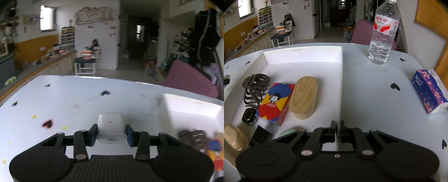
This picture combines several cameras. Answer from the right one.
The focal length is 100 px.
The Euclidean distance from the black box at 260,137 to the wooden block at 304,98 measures eleven centimetres.
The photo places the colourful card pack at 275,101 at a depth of eighteen centimetres.
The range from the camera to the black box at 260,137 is thirteen centimetres.
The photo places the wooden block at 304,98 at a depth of eighteen centimetres.
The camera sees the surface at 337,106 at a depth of twenty centimetres.
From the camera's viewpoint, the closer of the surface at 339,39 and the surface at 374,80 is the surface at 374,80.
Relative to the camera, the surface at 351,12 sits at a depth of two hundred sixty-six centimetres.
